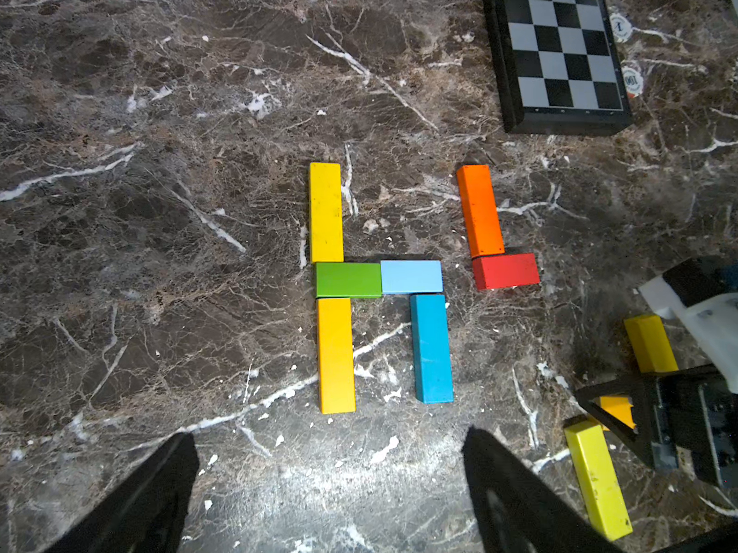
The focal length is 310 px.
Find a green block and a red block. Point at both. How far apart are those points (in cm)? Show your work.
Green block: at (340, 279), depth ~ 27.9 cm
Red block: at (500, 271), depth ~ 30.6 cm
Offset in the image plane ~ 15.9 cm
Depth offset = 30.6 - 27.9 = 2.7 cm
Total distance = sqrt(offset in the image plane**2 + depth offset**2) = sqrt(15.9**2 + 2.7**2) = 16.1 cm
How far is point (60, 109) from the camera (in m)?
0.282
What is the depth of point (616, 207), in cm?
36.1
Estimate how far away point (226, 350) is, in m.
0.269
